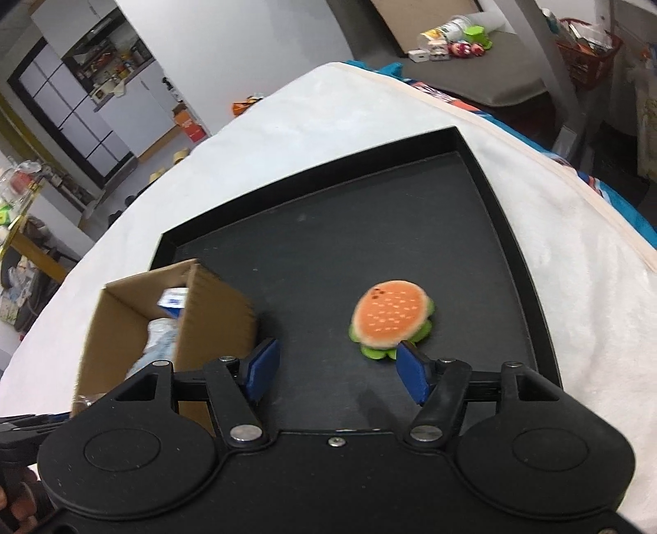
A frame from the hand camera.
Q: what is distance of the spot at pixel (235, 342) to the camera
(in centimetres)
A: Around 21.2 cm
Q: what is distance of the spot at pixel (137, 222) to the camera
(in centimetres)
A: Around 51.4 cm
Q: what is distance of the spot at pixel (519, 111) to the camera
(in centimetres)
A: Around 35.0 cm
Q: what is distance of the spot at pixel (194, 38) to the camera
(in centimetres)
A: Around 95.3 cm
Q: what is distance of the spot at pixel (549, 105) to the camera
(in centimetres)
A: Around 37.1 cm
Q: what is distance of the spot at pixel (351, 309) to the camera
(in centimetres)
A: Around 23.8 cm
